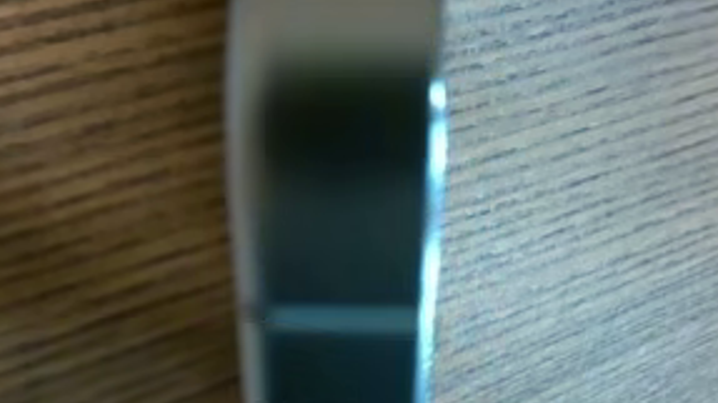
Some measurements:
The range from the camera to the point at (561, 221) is 13.7 centimetres.
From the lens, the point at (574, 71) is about 12.5 centimetres away.
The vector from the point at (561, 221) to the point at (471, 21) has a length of 4.2 centimetres.
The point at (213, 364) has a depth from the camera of 10.8 centimetres.
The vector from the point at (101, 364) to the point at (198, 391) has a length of 1.5 centimetres.
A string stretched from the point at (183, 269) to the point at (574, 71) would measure 6.5 centimetres.
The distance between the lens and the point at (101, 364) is 9.9 centimetres.
